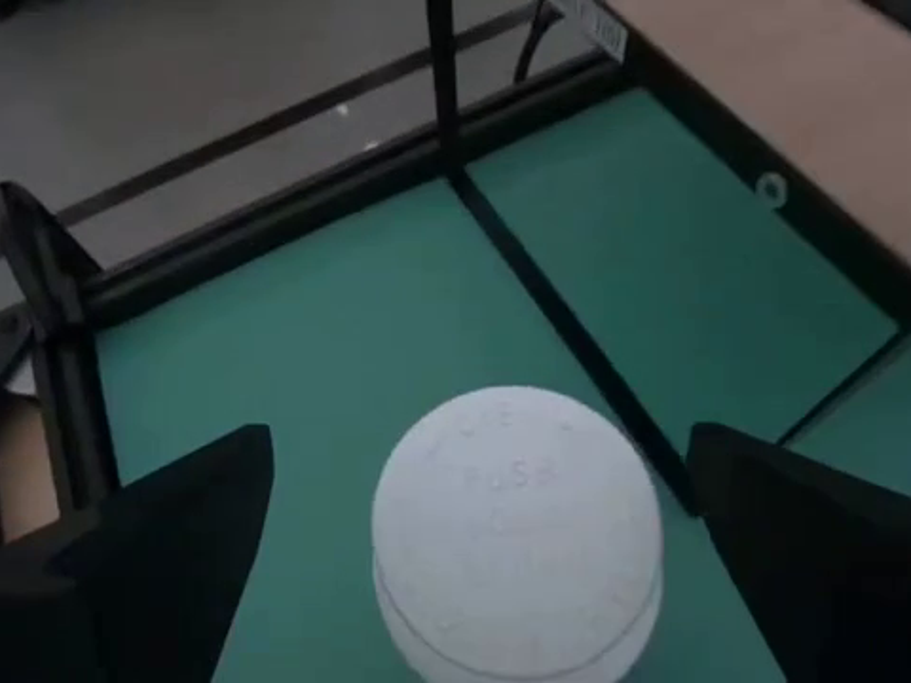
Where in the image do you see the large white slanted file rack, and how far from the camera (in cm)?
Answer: I can't spot any large white slanted file rack.
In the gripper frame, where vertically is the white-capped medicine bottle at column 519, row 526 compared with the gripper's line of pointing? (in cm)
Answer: It's 0.8 centimeters down.
